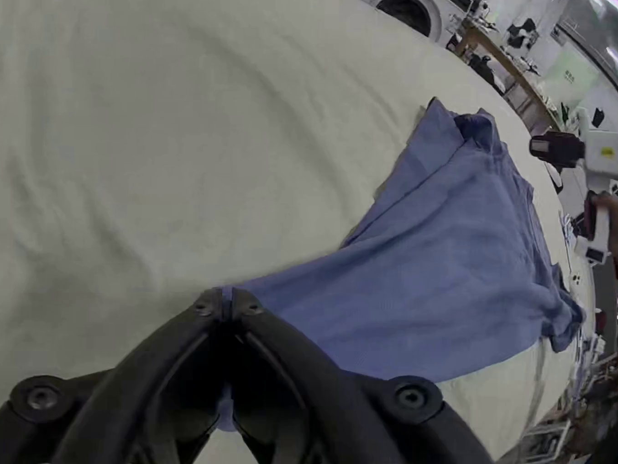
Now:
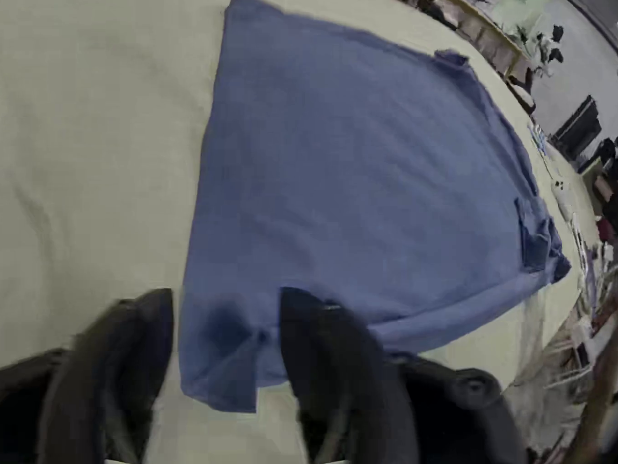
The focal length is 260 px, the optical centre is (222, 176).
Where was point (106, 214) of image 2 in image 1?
[216, 276]
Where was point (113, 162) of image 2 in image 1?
[227, 209]
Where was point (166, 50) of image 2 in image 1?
[277, 76]
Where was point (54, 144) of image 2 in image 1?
[148, 164]
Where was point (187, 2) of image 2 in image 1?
[288, 23]
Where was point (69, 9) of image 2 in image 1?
out of view
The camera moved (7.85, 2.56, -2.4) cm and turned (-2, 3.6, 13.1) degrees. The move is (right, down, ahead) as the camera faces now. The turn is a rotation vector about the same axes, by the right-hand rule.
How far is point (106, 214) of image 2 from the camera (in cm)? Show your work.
Same point in image 1: (216, 276)
Lens distortion: too large to triangulate
Depth ≈ 16.3 cm
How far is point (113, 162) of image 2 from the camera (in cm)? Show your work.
Same point in image 1: (227, 209)
Lens distortion: too large to triangulate
Depth ≈ 18.4 cm
